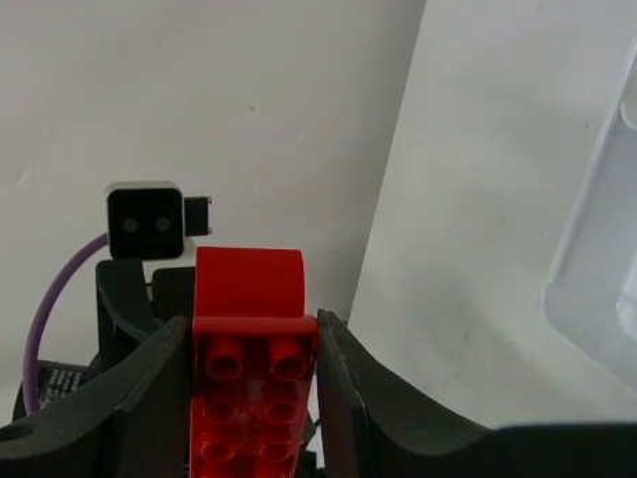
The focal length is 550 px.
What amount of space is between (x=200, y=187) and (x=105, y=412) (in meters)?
0.63

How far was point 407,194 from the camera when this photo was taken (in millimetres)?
586

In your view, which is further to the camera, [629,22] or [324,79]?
[324,79]

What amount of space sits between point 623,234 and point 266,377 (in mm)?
209

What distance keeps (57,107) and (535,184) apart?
1.745 feet

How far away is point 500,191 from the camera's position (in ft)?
1.35

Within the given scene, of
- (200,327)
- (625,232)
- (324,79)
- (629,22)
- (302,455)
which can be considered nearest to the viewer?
(200,327)

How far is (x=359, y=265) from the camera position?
772mm

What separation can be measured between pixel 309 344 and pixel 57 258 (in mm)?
639

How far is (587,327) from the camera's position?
26.9 cm

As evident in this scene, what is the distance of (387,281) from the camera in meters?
0.60

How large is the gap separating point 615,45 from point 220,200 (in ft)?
1.60

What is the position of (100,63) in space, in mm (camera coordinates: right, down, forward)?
(-255, -206, 624)

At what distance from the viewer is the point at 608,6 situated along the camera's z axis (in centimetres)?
32.9

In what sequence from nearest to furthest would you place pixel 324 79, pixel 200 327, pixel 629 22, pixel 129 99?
pixel 200 327, pixel 629 22, pixel 129 99, pixel 324 79

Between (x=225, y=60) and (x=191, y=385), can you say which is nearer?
(x=191, y=385)

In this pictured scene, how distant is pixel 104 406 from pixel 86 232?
652 millimetres

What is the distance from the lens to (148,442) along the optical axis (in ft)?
0.29

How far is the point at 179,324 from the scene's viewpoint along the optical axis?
130 millimetres

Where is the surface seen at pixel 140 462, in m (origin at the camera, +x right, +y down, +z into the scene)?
(-0.028, 0.035, 0.082)

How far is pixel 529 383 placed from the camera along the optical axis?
0.34 m

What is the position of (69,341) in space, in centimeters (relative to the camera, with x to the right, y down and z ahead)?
(-33.5, 13.8, 70.8)

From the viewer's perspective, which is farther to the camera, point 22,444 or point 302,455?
point 302,455
